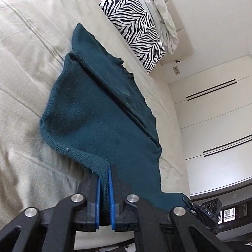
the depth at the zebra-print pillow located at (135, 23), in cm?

81.2 cm

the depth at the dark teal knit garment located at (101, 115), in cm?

32.0 cm

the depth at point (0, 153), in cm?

11.8 cm

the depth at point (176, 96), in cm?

260.3 cm

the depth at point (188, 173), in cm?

196.2 cm

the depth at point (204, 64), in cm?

233.9 cm

